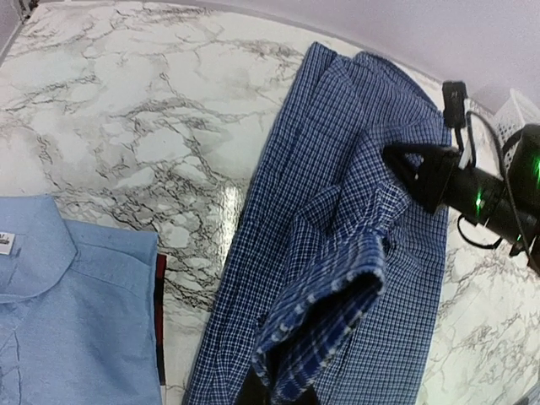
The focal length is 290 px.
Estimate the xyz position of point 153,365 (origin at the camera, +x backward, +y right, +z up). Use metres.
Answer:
(-0.193, -0.099, -0.128)

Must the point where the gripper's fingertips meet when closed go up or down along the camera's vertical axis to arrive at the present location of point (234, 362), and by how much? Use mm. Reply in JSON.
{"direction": "down", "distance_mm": 96}

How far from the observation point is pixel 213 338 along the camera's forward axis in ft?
0.79

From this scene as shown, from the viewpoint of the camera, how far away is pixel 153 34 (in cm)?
30.8

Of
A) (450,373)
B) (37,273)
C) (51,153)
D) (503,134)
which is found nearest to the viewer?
(37,273)

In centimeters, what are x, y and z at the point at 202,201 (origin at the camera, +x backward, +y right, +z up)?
(-28.0, -7.4, 0.7)

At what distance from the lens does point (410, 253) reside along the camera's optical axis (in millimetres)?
330

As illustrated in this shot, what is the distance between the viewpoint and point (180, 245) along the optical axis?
263 millimetres

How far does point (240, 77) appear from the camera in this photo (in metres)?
0.33

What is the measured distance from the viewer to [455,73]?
487 mm

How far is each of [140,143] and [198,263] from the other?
0.14m

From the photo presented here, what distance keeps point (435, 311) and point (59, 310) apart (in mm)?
414

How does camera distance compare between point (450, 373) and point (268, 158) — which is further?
point (450, 373)

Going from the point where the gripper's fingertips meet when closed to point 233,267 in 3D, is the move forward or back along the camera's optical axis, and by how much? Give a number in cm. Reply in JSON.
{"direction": "forward", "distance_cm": 16.6}

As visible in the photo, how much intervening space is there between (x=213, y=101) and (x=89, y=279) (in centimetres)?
23.2

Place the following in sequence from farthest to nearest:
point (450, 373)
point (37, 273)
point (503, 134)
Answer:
point (503, 134) > point (450, 373) > point (37, 273)

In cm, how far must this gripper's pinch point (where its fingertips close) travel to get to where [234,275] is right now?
17.0

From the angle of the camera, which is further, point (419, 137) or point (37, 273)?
point (419, 137)

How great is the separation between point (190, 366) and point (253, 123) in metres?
0.27

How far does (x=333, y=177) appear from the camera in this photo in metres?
0.33

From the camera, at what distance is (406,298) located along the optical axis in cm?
31.9

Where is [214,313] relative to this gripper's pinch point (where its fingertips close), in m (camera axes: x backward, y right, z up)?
(-0.153, -0.057, -0.044)

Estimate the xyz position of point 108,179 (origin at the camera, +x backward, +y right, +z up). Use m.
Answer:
(-0.253, -0.169, 0.029)

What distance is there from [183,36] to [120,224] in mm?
258

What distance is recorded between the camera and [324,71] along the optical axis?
361mm

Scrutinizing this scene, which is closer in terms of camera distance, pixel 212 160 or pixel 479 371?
pixel 212 160

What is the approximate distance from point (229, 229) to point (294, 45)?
0.29 metres
